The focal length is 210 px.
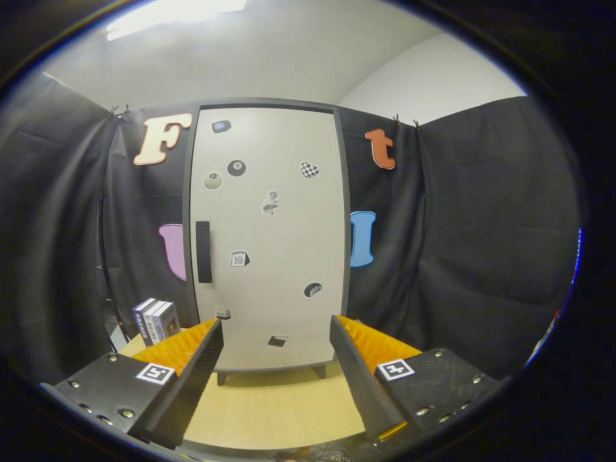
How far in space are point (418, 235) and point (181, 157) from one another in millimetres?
1306

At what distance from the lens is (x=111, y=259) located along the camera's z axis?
2.063ft

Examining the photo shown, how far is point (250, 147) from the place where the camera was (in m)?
0.42

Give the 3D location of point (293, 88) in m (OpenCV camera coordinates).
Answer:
(-0.089, -1.962, 1.972)

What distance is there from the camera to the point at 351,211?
1008 millimetres

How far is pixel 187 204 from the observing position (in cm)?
38.6

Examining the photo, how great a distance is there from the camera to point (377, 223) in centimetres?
105.3

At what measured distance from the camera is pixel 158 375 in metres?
0.05

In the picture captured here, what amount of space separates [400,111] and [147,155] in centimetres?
176.9

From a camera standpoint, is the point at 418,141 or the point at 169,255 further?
the point at 418,141

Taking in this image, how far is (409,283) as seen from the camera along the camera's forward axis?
44.61 inches

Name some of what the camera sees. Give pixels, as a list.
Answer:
- wooden counter [273, 410]

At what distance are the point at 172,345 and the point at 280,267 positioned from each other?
359 mm

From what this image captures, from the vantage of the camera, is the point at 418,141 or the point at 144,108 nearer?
the point at 144,108

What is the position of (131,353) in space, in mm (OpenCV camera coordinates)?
(-687, 574, 470)

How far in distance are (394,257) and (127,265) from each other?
1.34 metres

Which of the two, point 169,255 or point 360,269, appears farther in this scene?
point 360,269

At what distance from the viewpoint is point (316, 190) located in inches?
18.08
